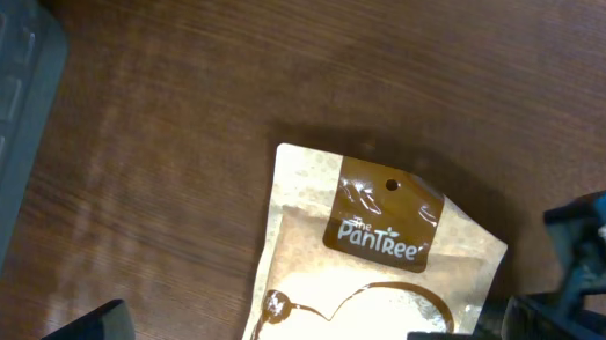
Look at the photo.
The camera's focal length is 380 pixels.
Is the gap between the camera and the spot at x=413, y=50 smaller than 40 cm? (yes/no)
Yes
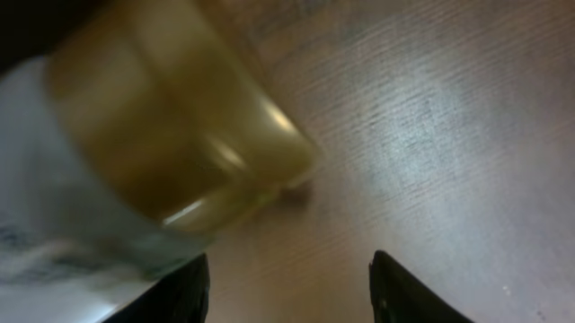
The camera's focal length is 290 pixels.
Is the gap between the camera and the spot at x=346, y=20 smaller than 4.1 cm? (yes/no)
No
